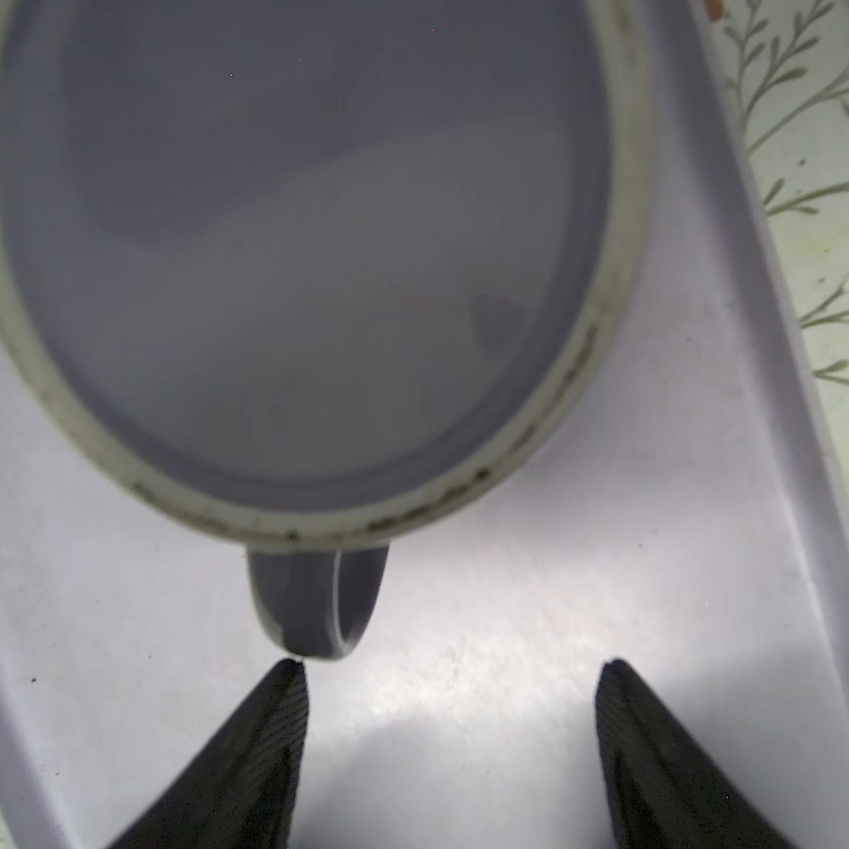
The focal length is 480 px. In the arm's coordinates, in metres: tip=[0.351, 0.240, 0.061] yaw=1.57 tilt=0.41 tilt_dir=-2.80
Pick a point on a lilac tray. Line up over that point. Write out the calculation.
Lilac tray: pixel (533, 662)
Spot straight below the gripper: (472, 582)
Error right in the picture ≈ 0.018 m
Error up in the picture ≈ -0.023 m
Picture right, in the arm's axes = (cos(yaw), sin(yaw)) = (cos(1.57), sin(1.57)) = (0.001, 1.000)
Picture up, in the arm's axes = (-sin(yaw), cos(yaw)) = (-1.000, 0.001)
Move = error right × picture right + error up × picture up = 0.018 × (0.001, 1.000) + (-0.023) × (-1.000, 0.001) = (0.023, 0.018) m
Goal = tip + move = (0.351, 0.240) + (0.023, 0.018) = (0.374, 0.258) m
Distance to move = √(0.023² + 0.018²) = 0.029 m
Lined up before moving (within 0.02 m)? 0.029 ≥ 0.02, so no
